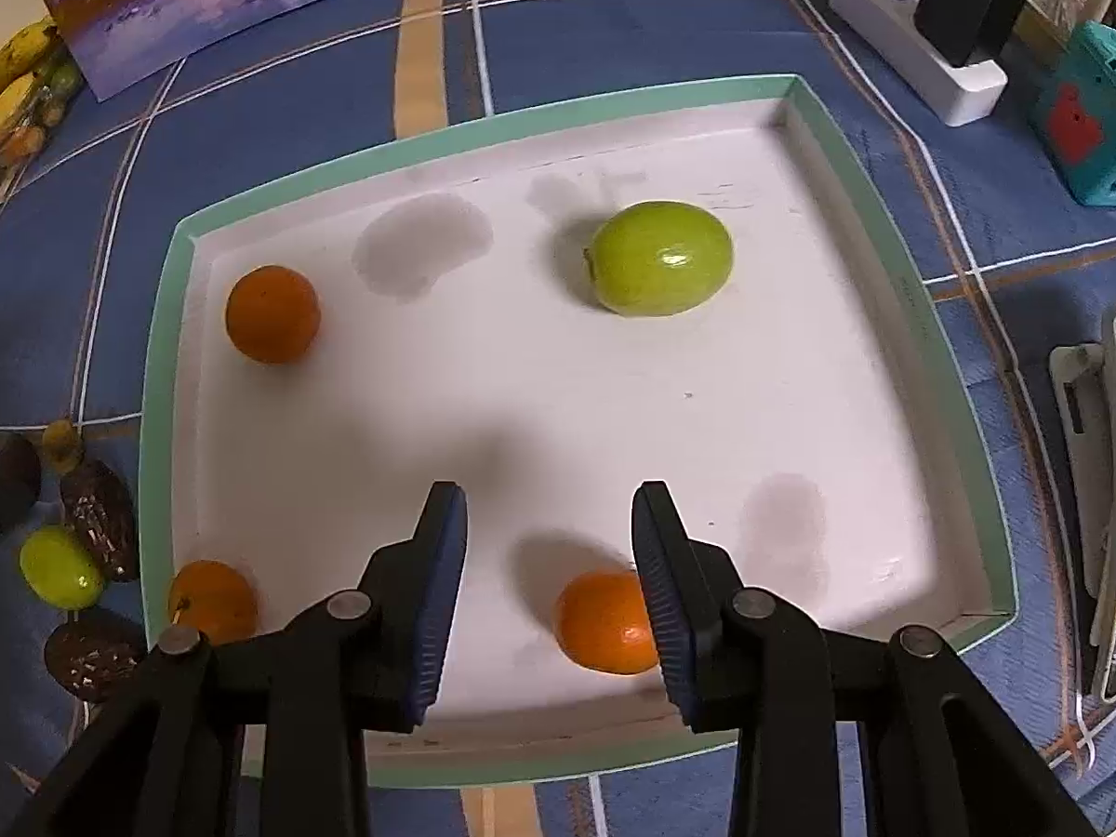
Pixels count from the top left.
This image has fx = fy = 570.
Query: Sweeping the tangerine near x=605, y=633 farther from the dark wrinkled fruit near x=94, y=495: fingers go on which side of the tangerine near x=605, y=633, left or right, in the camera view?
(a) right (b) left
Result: b
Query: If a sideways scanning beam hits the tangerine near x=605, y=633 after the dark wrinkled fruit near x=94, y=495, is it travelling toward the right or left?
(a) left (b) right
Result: b
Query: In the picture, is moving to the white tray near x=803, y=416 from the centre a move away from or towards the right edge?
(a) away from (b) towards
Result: b
